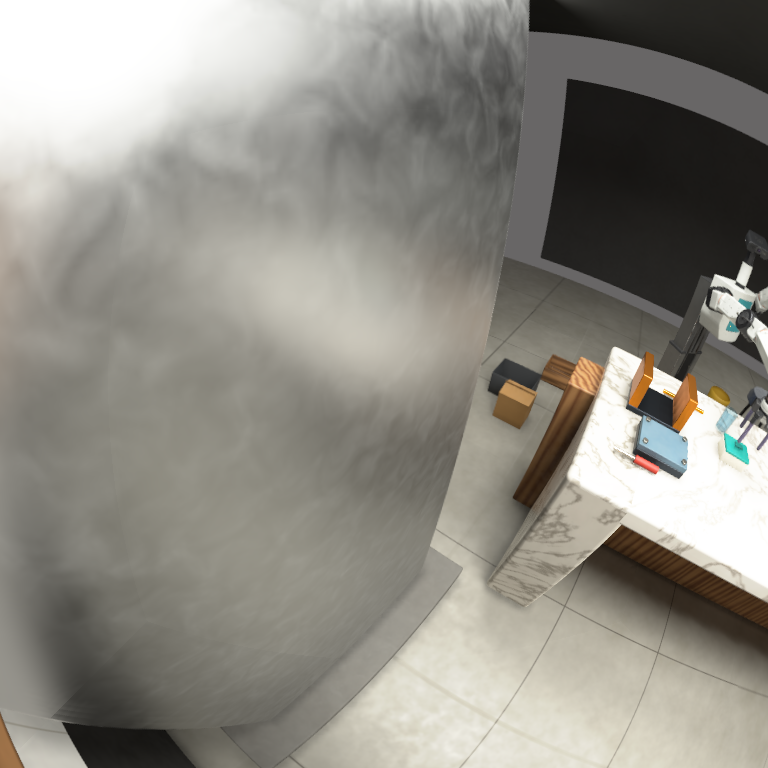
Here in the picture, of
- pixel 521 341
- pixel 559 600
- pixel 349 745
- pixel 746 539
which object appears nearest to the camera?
pixel 746 539

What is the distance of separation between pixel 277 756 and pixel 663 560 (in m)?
2.02

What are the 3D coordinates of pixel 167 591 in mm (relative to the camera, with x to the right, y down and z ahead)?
(-209, 200, 252)

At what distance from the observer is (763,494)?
2.292 ft

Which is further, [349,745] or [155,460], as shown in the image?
[349,745]

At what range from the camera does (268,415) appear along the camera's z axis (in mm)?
281

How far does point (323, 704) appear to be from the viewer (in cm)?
91.9

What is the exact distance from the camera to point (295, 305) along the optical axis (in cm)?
25.4

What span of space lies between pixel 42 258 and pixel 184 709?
700 millimetres

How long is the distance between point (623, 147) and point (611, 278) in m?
2.13

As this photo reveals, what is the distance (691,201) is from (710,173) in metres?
0.57

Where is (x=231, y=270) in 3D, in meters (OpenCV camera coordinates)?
(-0.095, -0.071, 0.197)

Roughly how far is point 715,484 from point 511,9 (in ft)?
4.49

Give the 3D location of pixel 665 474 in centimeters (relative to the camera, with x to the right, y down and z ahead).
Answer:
(88.5, 28.4, 82.9)

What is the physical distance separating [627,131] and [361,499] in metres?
5.88

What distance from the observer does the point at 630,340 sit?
3312mm

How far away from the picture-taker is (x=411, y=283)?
1.198 feet

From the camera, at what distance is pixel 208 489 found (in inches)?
10.07

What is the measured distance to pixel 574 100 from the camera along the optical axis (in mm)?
3477

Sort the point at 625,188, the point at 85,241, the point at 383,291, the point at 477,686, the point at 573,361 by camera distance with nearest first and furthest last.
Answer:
the point at 85,241 < the point at 383,291 < the point at 477,686 < the point at 573,361 < the point at 625,188

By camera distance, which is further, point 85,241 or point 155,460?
point 155,460

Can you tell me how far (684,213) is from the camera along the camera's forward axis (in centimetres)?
331.3

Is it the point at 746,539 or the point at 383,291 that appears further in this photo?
the point at 746,539
